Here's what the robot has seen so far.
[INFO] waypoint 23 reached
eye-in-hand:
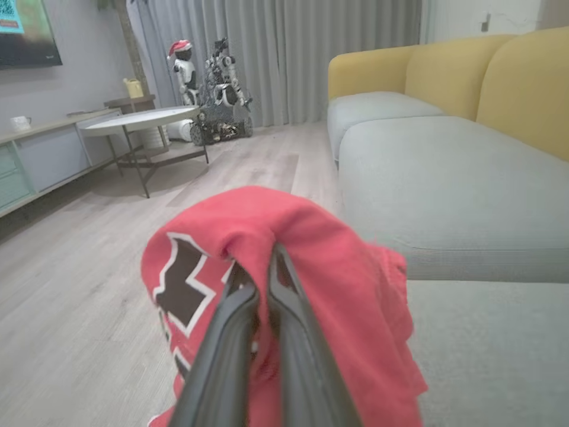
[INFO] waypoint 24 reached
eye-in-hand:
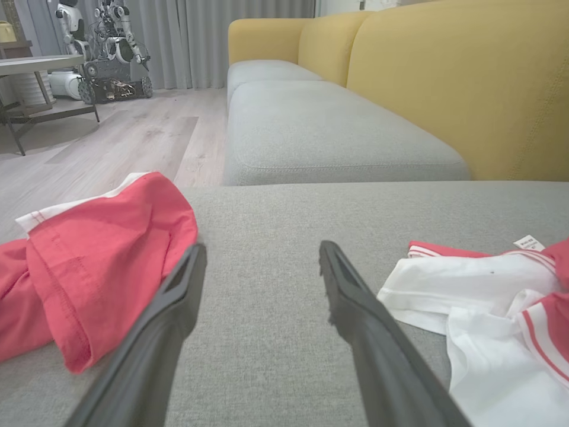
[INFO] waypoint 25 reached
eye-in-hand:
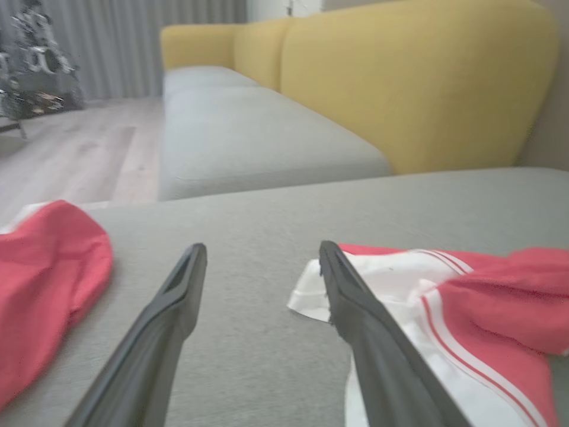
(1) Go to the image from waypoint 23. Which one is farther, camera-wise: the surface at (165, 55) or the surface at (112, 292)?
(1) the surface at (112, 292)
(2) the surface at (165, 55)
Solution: (2)
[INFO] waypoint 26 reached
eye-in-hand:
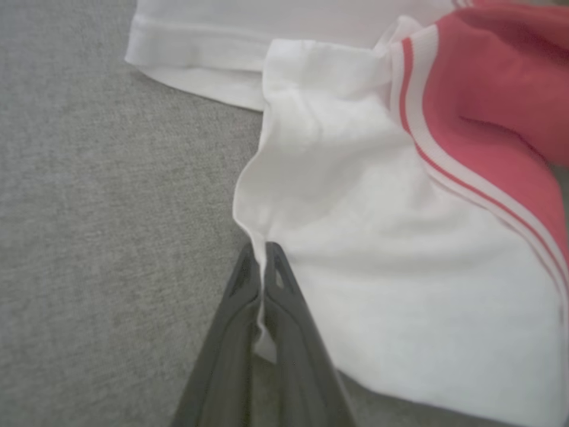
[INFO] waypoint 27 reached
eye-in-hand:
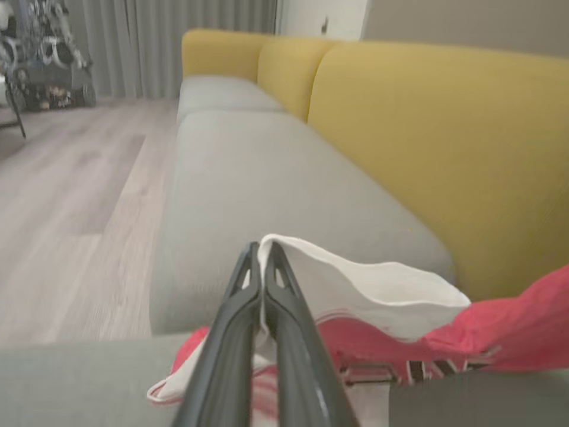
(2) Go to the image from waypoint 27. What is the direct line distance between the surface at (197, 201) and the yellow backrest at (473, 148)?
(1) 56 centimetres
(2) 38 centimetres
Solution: (1)
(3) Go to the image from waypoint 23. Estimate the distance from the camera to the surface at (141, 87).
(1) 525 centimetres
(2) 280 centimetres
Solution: (2)
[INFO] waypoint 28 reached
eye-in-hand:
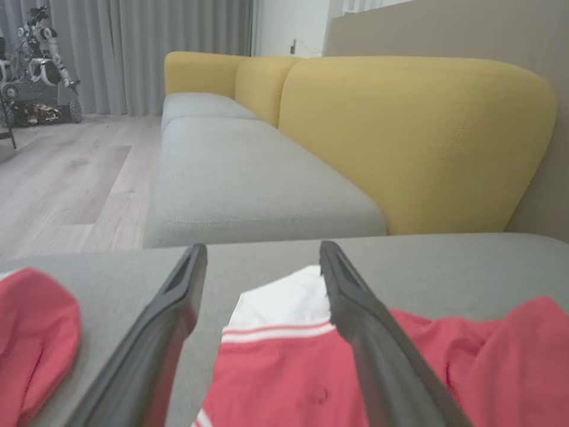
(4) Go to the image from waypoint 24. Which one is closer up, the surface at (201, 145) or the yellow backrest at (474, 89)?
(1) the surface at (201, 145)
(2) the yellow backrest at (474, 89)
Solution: (2)
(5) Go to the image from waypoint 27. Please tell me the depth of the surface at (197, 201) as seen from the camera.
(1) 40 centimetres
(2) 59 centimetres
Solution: (2)
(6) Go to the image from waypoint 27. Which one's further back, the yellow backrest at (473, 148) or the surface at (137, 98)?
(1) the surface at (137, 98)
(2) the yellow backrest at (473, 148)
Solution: (1)
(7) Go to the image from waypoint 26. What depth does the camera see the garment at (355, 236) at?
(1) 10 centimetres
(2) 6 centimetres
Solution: (1)
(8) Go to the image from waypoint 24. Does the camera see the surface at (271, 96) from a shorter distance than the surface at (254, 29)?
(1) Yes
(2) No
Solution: (1)
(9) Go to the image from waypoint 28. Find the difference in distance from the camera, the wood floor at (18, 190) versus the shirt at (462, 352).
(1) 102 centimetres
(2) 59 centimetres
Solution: (1)
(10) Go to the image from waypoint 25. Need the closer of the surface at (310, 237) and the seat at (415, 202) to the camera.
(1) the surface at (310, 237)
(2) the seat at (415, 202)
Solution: (1)
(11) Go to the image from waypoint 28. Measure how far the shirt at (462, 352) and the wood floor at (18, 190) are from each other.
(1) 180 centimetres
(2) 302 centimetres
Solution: (1)
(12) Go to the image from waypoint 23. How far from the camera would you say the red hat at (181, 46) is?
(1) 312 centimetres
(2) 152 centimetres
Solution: (1)
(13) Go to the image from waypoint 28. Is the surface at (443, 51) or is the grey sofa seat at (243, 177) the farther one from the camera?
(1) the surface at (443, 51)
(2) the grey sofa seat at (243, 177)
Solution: (1)
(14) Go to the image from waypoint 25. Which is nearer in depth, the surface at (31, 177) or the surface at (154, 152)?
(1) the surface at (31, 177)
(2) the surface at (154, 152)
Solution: (1)
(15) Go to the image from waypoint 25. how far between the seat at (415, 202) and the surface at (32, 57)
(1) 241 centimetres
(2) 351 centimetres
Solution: (2)
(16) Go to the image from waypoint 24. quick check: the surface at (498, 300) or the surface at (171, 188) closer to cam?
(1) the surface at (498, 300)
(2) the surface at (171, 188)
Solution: (1)
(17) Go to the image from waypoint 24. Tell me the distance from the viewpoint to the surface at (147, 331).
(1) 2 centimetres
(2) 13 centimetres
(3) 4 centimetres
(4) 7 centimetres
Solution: (4)
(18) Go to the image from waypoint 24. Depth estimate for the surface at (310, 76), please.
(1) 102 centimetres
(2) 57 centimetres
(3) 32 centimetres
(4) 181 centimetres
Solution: (4)
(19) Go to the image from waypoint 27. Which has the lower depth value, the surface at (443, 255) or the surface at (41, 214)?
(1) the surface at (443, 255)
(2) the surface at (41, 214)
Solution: (1)
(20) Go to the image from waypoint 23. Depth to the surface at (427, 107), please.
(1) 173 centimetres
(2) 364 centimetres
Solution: (1)
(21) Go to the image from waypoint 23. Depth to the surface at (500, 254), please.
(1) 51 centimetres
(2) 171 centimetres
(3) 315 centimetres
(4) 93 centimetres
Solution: (1)
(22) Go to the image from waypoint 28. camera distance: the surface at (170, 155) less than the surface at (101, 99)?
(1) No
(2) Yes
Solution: (2)
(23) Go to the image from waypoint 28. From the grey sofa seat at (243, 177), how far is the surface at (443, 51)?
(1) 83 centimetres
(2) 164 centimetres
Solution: (1)
